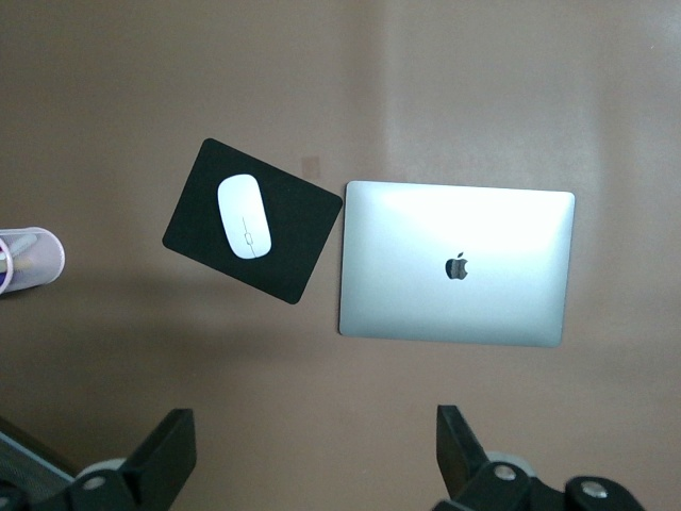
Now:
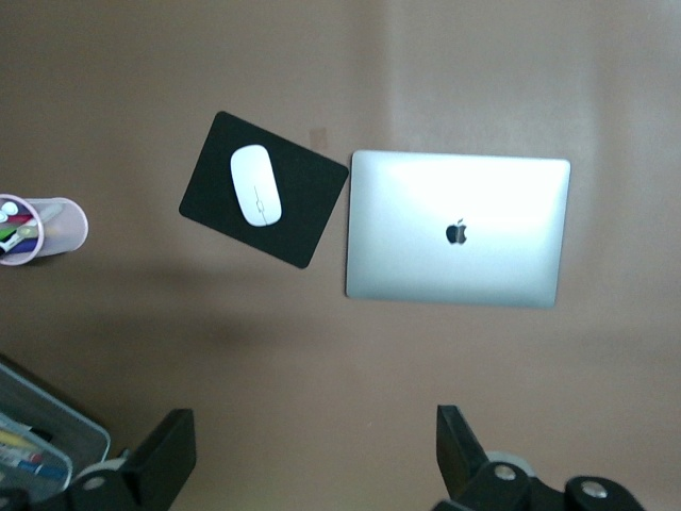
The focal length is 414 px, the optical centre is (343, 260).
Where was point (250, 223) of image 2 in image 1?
[238, 255]
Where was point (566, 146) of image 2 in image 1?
[570, 177]
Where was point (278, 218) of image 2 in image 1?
[267, 251]
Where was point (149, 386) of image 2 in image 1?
[127, 430]
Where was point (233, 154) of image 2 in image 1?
[220, 184]
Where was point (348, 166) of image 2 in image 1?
[342, 197]
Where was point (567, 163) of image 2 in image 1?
[571, 196]
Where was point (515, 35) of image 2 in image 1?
[516, 63]
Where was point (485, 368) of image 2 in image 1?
[488, 411]
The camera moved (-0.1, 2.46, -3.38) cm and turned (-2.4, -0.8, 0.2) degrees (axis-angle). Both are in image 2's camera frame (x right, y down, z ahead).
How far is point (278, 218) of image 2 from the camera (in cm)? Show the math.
Match in image 1: (267, 251)
Lens distortion: small
Without the rotation = (267, 251) rotated by (2.4, 0.8, -0.2) degrees = (273, 234)
Shift in y = 234 - 218 = 16 px
Pixels from centre = 234 - 260 = -26 px
Depth = (focal length · move down - pixels from centre · move ahead) / shift = (414 · 2.46 - (-26) · (-3.38)) / 16 = (1018.44 - 87.88) / 16 = 930.56 / 16 = 58.2 cm
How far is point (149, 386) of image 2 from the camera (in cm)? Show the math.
Match in image 1: (127, 430)
Lens distortion: small
Without the rotation = (127, 430) rotated by (2.4, 0.8, -0.2) degrees = (138, 410)
Shift in y = 410 - 386 = 24 px
Pixels from centre = 410 - 260 = 150 px
Depth = (focal length · move down - pixels from centre · move ahead) / shift = (414 · 2.46 - 150 · (-3.38)) / 24 = (1018.44 - (-507)) / 24 = 1525.44 / 24 = 63.6 cm
